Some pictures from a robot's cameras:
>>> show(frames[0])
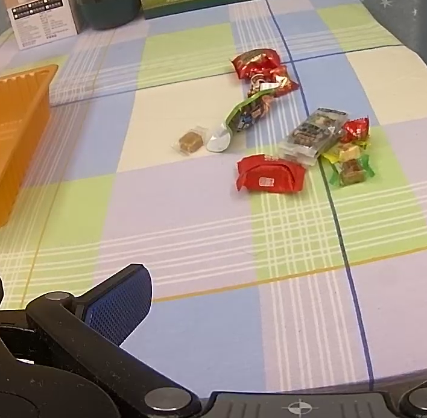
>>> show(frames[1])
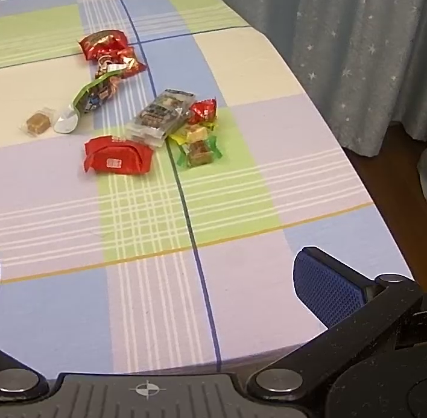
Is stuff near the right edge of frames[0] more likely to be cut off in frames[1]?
no
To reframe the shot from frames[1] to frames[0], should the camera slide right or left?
left
